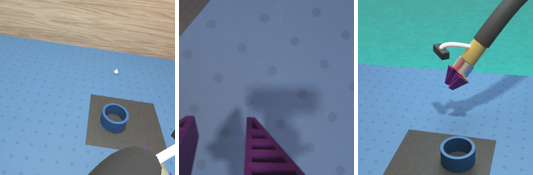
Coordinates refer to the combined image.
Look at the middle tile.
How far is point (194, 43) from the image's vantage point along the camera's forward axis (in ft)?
0.680

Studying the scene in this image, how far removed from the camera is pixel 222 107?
0.207 m

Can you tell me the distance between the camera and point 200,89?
205mm

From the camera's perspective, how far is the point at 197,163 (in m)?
0.200

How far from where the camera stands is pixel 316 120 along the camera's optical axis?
8.67 inches

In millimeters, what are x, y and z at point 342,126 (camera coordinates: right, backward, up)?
(86, -224, -45)

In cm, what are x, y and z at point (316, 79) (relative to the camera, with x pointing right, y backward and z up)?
(5.7, -22.3, 0.9)

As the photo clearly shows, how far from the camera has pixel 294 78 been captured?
0.220 meters

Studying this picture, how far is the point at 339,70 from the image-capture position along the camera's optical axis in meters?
0.227

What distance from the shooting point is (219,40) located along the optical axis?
8.31 inches

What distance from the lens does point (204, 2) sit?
21.1cm
